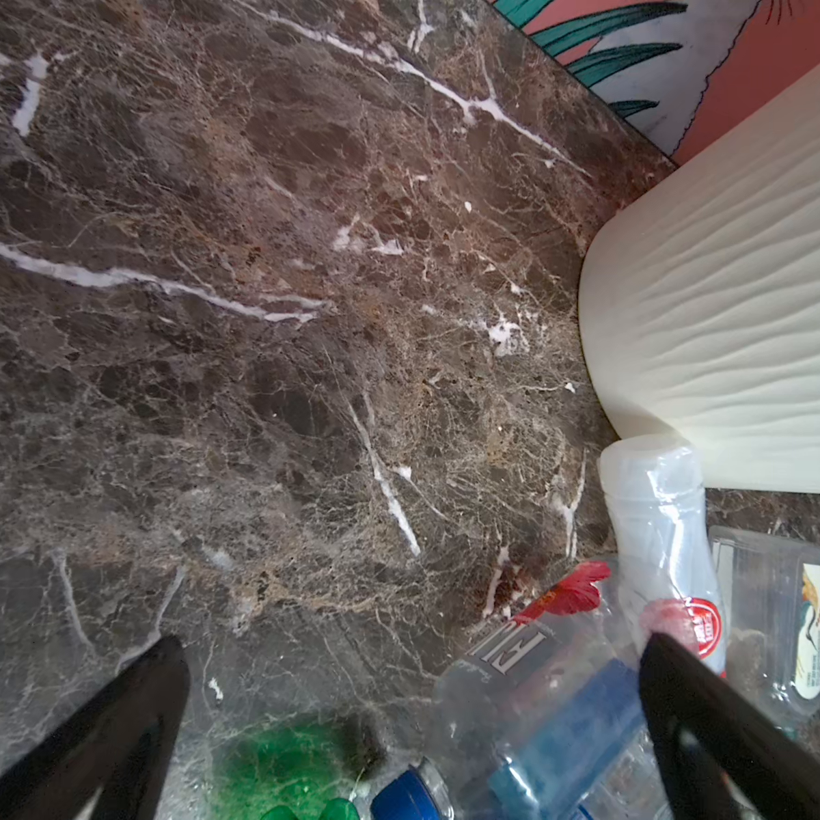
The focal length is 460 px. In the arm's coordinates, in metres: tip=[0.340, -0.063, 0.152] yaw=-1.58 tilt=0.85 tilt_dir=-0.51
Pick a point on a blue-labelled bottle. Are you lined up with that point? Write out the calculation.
Blue-labelled bottle: at (548, 702)
Going straight down, the gripper lands at: (268, 584)
Gap right in the picture ~ 0.108 m
Gap up in the picture ~ -0.046 m
Picture right, in the arm's axes = (cos(yaw), sin(yaw)) = (cos(-1.58), sin(-1.58)) = (-0.009, -1.000)
Picture up, in the arm's axes = (-sin(yaw), cos(yaw)) = (1.000, -0.009)
Move = gap right * picture right + gap up * picture up = 0.108 * (-0.009, -1.000) + (-0.046) * (1.000, -0.009) = (-0.047, -0.108) m
Goal = tip + move = (0.340, -0.063) + (-0.047, -0.108) = (0.293, -0.171) m
Length of the move = sqrt((-0.047)**2 + (-0.108)**2) = 0.118 m
Lined up (within 0.02 m)? 0.118 >= 0.02, so no
